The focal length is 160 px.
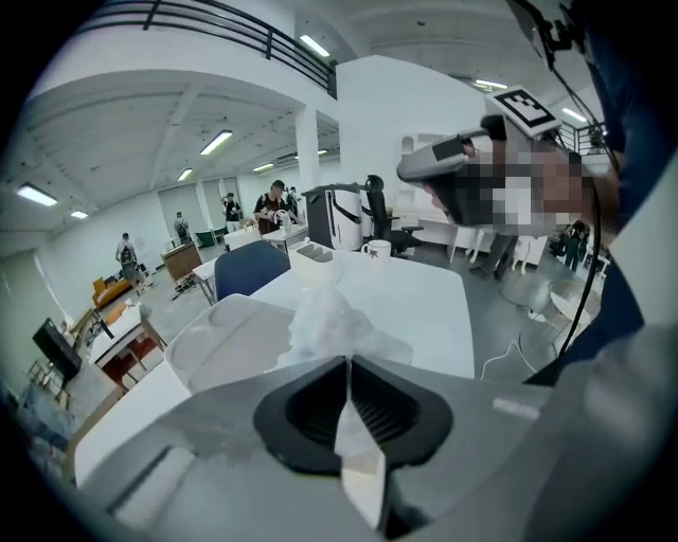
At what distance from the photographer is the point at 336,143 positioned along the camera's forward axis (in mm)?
3714

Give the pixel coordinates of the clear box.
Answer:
(396,347)

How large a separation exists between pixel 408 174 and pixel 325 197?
185.3 cm

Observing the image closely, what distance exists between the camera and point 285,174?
466.6 centimetres

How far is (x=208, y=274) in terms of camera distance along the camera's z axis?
1.204m

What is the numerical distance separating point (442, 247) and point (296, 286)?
10.161 feet

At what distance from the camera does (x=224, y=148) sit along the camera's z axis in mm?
2680

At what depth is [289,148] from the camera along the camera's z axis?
379.1 cm

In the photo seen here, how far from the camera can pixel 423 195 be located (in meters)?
2.299

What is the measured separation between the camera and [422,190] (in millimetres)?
2268

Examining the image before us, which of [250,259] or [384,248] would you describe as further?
[250,259]

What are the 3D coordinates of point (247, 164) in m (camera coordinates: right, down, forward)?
(-3.226, -3.740, 4.225)

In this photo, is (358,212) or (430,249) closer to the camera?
(358,212)

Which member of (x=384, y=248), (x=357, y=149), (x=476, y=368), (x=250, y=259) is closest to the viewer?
(x=384, y=248)

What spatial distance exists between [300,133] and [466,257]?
3.327 metres

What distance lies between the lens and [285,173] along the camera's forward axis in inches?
183.23

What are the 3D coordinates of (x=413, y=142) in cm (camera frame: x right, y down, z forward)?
(105.5, -203.4, 189.1)

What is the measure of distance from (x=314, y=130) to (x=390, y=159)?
1283mm
